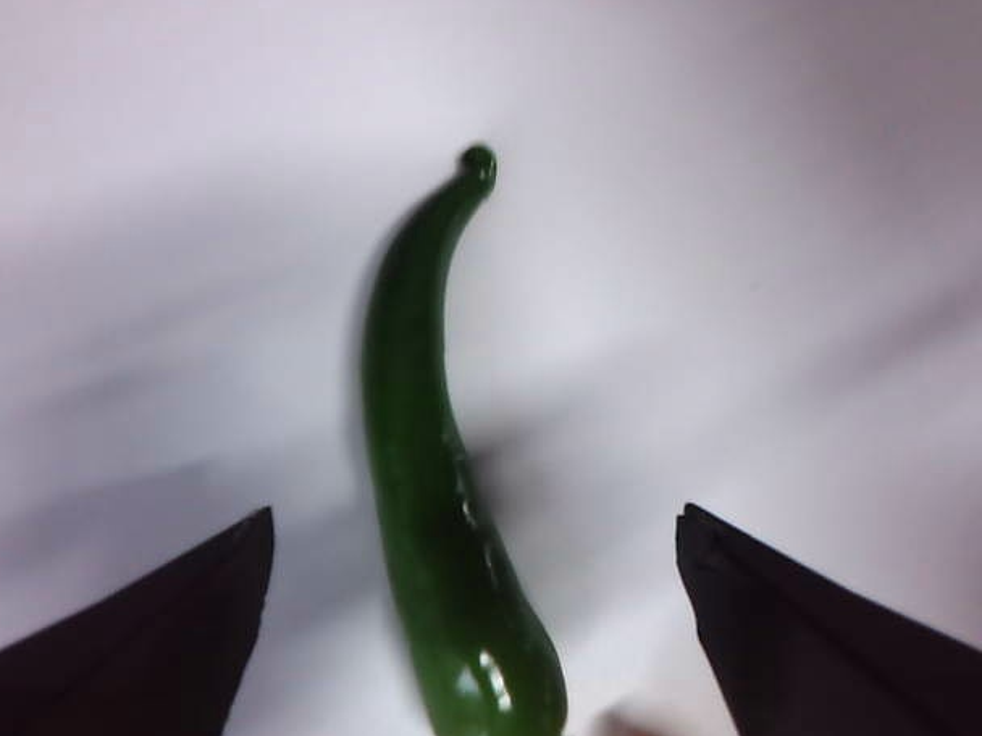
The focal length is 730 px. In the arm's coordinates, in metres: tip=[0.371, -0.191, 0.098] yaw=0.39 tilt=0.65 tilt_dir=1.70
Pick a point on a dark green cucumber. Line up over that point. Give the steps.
Dark green cucumber: pixel (435, 497)
Going straight down, the gripper lands at: (441, 544)
Gap right in the picture ~ -0.001 m
Gap up in the picture ~ 0.011 m
Picture right, in the arm's axes = (cos(yaw), sin(yaw)) = (cos(0.39), sin(0.39)) = (0.925, 0.380)
Picture up, in the arm's axes = (-sin(yaw), cos(yaw)) = (-0.380, 0.925)
Move = gap right * picture right + gap up * picture up = -0.001 * (0.925, 0.380) + 0.011 * (-0.380, 0.925) = (-0.005, 0.010) m
Goal = tip + move = (0.371, -0.191) + (-0.005, 0.010) = (0.366, -0.181) m
Distance to move = sqrt((-0.005)**2 + 0.010**2) = 0.011 m
Lined up already (within 0.02 m)? 0.011 < 0.02, so yes
